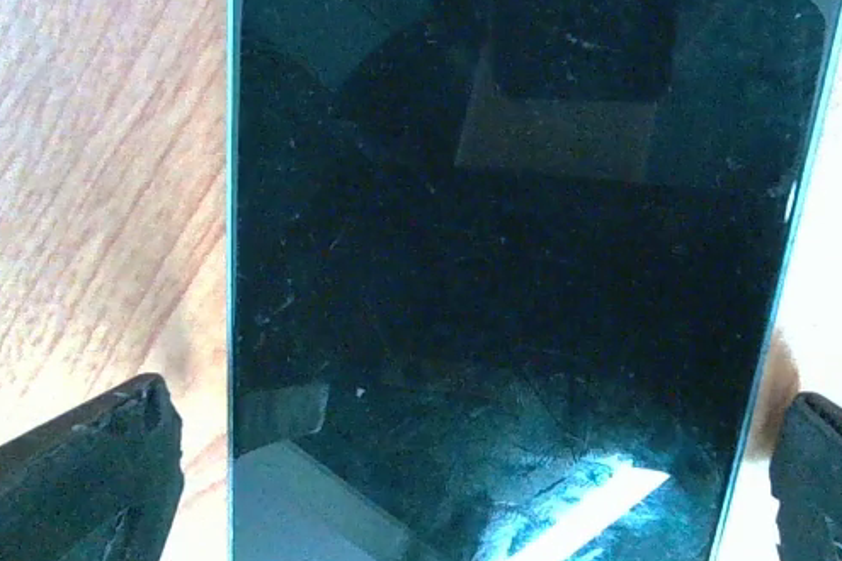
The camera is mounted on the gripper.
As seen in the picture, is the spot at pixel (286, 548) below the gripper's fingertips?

Yes.

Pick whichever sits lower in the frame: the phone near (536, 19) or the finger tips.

The finger tips are lower in the frame.

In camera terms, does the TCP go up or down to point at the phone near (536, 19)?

It has to go up to point at the phone near (536, 19).

